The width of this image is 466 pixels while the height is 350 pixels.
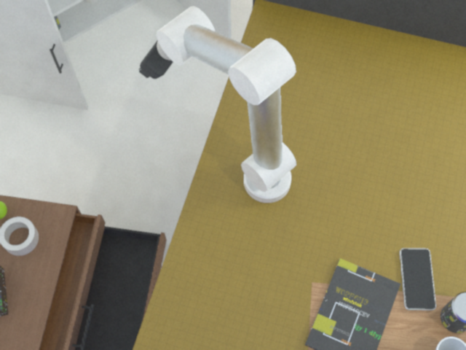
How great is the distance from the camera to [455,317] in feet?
5.192

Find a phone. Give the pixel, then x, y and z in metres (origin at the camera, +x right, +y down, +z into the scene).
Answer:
[417, 279], at (0.452, 0.256, 1.714)

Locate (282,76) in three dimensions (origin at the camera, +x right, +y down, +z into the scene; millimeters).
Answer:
(98, -196, 1391)

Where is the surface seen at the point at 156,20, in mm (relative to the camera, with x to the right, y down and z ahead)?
(-336, -676, 3059)

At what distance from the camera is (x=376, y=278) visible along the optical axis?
5.617 ft

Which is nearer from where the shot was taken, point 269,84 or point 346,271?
point 269,84

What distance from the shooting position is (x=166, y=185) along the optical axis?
2.727 metres

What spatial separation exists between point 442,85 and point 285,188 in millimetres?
559

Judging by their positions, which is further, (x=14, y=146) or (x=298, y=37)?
(x=14, y=146)

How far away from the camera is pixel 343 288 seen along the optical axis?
1.703m

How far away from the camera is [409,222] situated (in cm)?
178.5

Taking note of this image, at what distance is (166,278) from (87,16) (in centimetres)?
169.0

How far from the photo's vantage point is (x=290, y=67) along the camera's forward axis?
54.94 inches

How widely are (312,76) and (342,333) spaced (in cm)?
72.4

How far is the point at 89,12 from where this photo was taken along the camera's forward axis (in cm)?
305.8

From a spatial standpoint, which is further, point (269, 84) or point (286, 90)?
point (286, 90)

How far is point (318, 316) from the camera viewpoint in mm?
1674

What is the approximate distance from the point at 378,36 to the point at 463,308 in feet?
2.755
